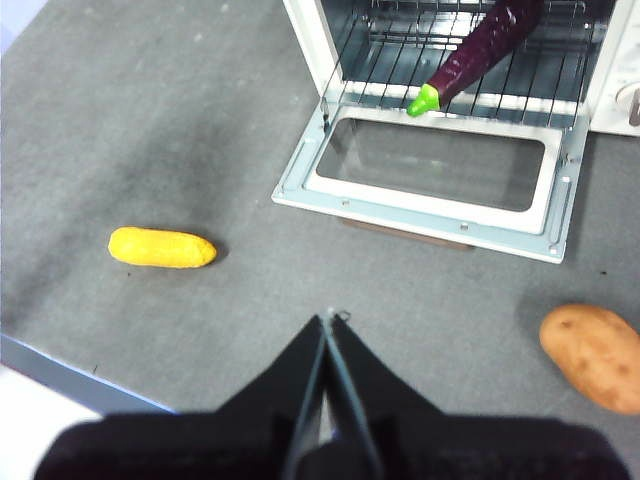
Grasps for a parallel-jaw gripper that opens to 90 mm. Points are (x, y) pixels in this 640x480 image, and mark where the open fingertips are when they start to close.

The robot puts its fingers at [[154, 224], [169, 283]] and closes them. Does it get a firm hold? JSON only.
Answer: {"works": true}

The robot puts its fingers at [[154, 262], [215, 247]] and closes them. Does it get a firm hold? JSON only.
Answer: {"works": false, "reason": "too_narrow"}

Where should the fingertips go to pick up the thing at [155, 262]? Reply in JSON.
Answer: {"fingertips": [[152, 278], [177, 229]]}

